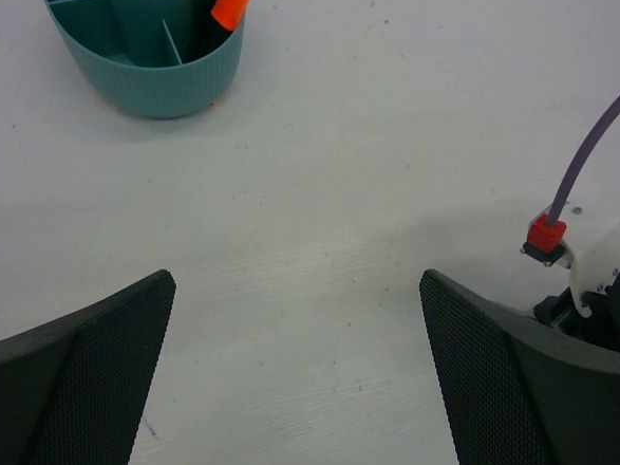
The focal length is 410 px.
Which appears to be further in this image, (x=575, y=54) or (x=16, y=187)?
(x=575, y=54)

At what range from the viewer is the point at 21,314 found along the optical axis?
32.7 cm

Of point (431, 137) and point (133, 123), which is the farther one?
point (431, 137)

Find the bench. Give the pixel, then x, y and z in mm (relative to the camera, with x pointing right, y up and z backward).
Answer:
(330,162), at (20, 71, -416)

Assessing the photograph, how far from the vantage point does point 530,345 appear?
8.4 cm

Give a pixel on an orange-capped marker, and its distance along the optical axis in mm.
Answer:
(229,3), 312 mm

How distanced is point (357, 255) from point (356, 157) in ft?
0.335

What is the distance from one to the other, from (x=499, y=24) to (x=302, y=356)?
0.474 m

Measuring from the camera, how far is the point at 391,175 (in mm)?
427

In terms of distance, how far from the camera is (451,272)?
41.3 cm

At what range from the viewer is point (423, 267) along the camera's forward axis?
40.9 cm

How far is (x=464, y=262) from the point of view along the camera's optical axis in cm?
42.0

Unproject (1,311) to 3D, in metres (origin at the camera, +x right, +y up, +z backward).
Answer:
(-0.243, -0.062, -0.325)

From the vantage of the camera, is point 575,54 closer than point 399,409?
No

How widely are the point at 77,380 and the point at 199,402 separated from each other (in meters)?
0.264

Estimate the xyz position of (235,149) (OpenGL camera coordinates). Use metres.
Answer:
(-0.072, 0.080, -0.399)

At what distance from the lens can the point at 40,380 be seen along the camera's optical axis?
86mm

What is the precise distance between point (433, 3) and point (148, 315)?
20.56 inches

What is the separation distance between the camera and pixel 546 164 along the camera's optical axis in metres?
0.474
